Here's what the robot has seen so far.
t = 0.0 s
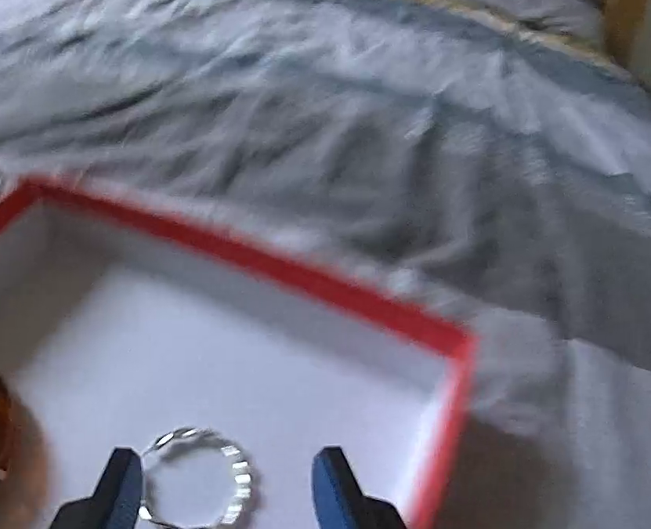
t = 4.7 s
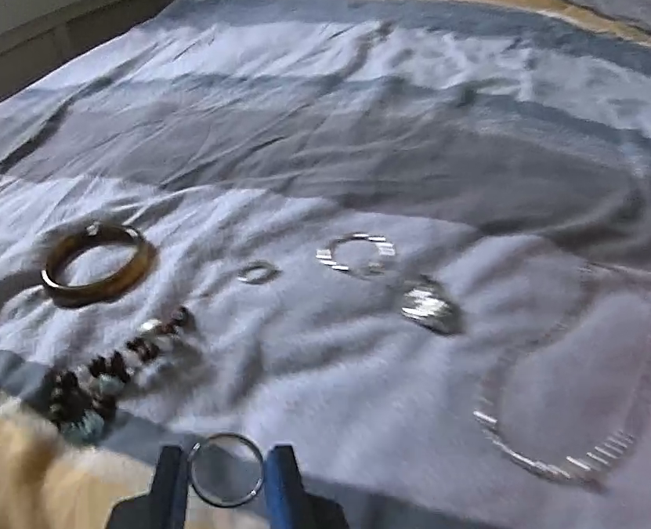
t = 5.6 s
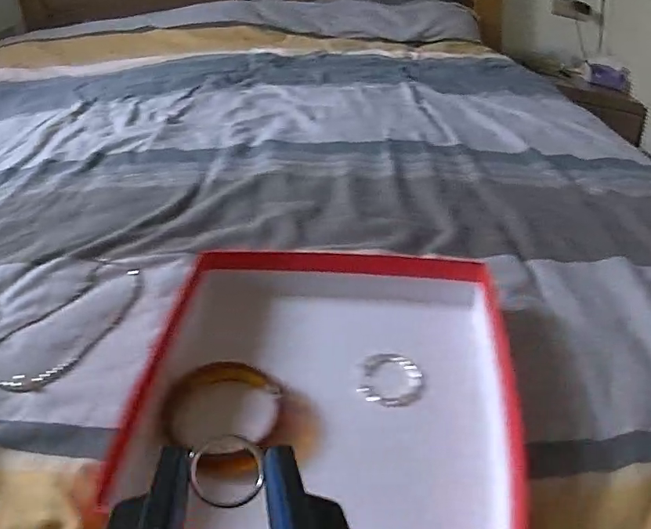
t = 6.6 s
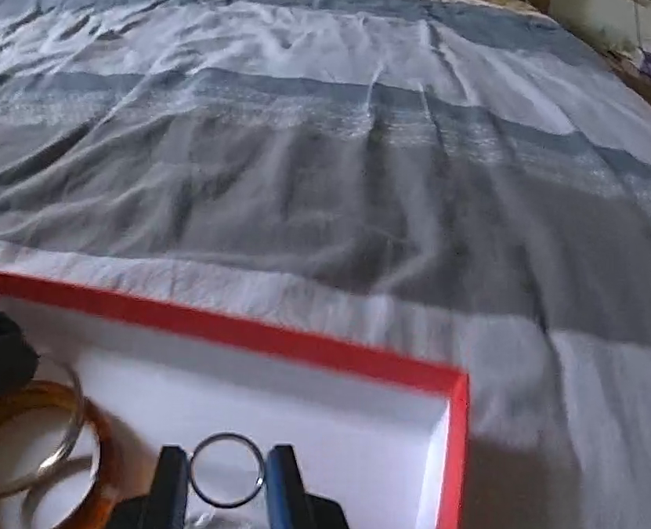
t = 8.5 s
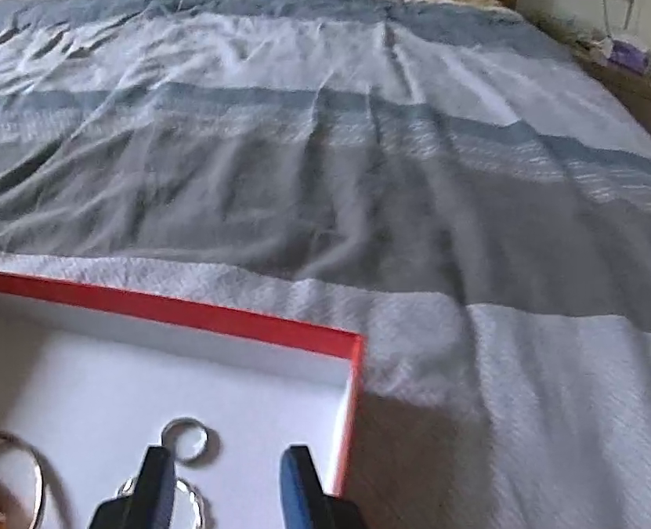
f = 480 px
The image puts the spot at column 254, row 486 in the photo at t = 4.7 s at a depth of 17.4 cm.
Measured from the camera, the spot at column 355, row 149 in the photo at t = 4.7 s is 38.0 cm away.
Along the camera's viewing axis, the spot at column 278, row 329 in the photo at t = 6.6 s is 16.2 cm out.
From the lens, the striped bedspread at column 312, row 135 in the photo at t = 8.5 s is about 38.0 cm away.
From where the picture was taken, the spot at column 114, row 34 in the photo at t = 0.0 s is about 47.5 cm away.
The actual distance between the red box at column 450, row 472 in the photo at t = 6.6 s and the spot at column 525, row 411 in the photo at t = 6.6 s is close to 7.0 cm.
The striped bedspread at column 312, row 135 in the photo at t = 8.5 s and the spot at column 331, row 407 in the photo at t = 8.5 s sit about 24.3 cm from each other.
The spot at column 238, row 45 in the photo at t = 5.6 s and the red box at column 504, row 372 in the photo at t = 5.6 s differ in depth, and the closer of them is the red box at column 504, row 372 in the photo at t = 5.6 s.
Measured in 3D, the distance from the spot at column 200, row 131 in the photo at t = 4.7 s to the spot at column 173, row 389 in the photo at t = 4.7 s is 29.3 cm.
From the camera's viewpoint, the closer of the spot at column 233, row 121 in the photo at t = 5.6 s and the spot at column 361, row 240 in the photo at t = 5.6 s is the spot at column 361, row 240 in the photo at t = 5.6 s.
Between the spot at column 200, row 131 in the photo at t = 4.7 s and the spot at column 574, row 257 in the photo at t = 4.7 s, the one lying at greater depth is the spot at column 200, row 131 in the photo at t = 4.7 s.
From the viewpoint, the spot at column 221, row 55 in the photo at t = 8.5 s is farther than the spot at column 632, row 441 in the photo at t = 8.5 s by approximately 32.9 cm.
